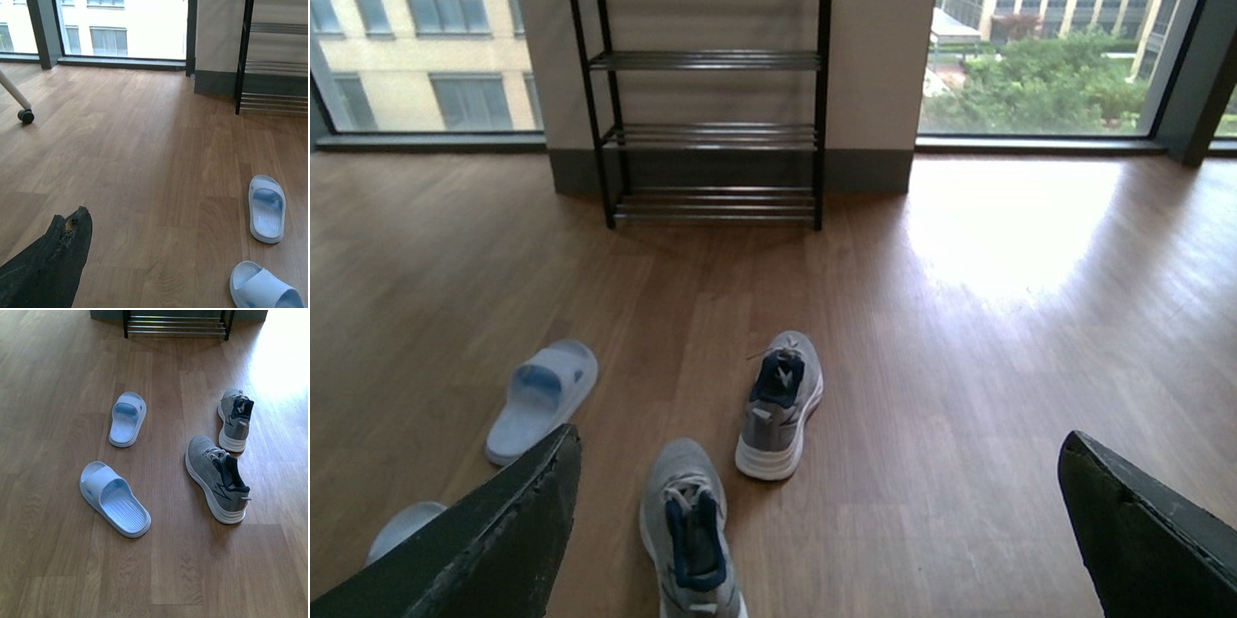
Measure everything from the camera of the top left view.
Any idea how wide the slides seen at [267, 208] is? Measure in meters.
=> 0.092 meters.
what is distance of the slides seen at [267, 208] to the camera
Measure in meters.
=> 0.811 meters.
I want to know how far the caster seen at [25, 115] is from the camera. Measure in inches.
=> 48.4 inches.
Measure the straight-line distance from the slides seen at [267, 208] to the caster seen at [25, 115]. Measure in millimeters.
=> 1001 millimeters.
